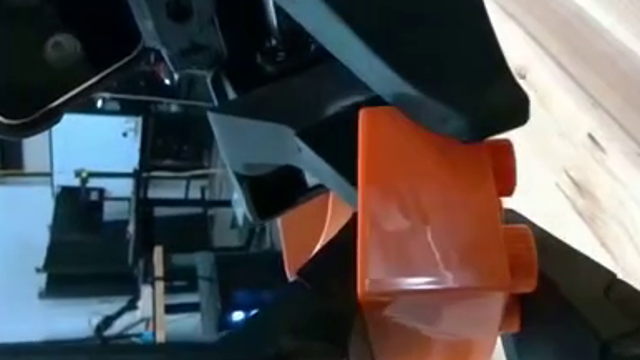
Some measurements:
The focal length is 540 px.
Report the depth value at pixel column 473, row 180. Use m. Return JSON.
=> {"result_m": 0.079}
which one is more distant pixel column 418, row 221 or pixel column 194, row 12
Return JSON.
=> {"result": "pixel column 194, row 12"}
The small orange studded plastic brick seen at column 431, row 226 and pixel column 398, row 63: distance? Use m. Return JSON.
=> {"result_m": 0.024}
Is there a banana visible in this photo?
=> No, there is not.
Please report the distance between the lens and the small orange studded plastic brick seen at column 431, row 226. Use m. Return JSON.
=> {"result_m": 0.077}
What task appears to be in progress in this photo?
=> A black gripper appears to be grasping or handling an orange studded plastic brick.
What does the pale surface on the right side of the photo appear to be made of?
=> The pale surface appears to be wood, with visible grain and darker markings.
